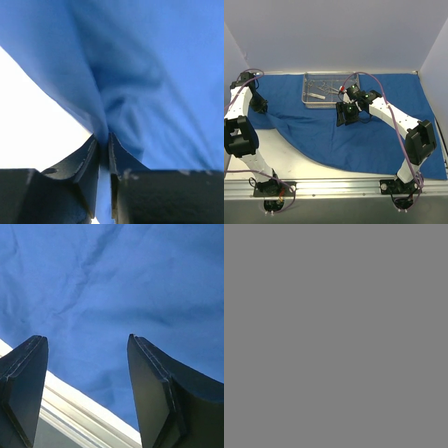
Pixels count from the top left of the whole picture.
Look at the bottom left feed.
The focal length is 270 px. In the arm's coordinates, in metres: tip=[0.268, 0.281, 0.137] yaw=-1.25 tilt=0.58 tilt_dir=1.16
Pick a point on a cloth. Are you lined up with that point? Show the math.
Cloth: at (144, 243)
Spot straight below the gripper: (143, 267)
Error right in the picture: about -0.001 m
Error up in the picture: about 0.022 m
Picture right, in the arm's axes = (cos(yaw), sin(yaw)) = (cos(-1.25), sin(-1.25)) = (0.315, -0.949)
Picture up, in the arm's axes = (-sin(yaw), cos(yaw)) = (0.949, 0.315)
Move = error right * picture right + error up * picture up = -0.001 * (0.315, -0.949) + 0.022 * (0.949, 0.315) = (0.021, 0.008) m
Target = tip + move = (0.268, 0.281) + (0.021, 0.008) = (0.289, 0.289) m
Distance to move = sqrt(0.021^2 + 0.008^2) = 0.022 m
Lined up (within 0.02 m)? 0.022 >= 0.02, so no
